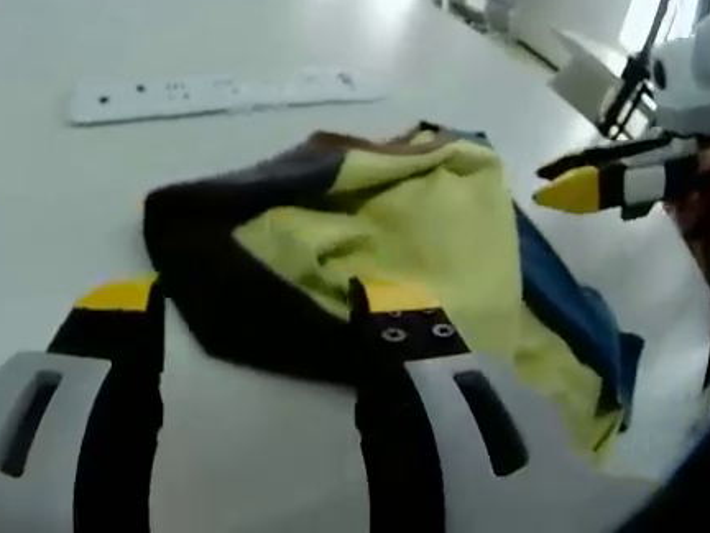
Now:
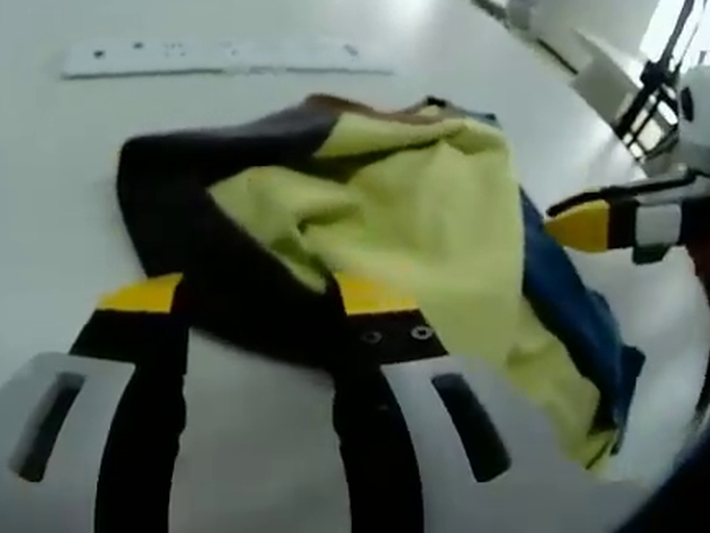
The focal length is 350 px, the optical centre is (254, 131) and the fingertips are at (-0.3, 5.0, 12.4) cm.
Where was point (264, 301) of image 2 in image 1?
[287, 329]
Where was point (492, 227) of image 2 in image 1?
[490, 242]
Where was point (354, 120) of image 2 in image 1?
[359, 157]
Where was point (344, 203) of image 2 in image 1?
[357, 234]
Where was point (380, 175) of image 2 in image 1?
[388, 204]
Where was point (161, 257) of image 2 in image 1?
[192, 300]
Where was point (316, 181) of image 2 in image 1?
[331, 217]
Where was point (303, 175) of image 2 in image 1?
[318, 212]
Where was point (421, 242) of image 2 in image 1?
[429, 263]
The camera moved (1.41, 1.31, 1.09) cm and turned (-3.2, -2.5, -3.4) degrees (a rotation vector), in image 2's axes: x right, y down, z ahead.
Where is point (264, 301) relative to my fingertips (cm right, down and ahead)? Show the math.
Same point in image 1: (287, 329)
Lens distortion: too large to triangulate
Estimated depth ~ 12.0 cm
Right of the camera ~ 0.4 cm
Down from the camera ~ 6.3 cm
Offset = (right, down, depth) - fingertips = (0.4, 6.3, 12.0) - (-0.3, 5.0, 12.4) = (0.7, 1.3, -0.4) cm
Between the fingers? maybe
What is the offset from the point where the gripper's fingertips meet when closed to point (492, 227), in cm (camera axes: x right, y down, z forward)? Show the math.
Same point in image 1: (490, 242)
Lens distortion: too large to triangulate
Estimated depth ~ 14.4 cm
Right of the camera ~ 12.2 cm
Down from the camera ~ 4.9 cm
Offset = (right, down, depth) - fingertips = (12.2, 4.9, 14.4) - (-0.3, 5.0, 12.4) = (12.5, -0.1, 2.0) cm
Between the fingers? no
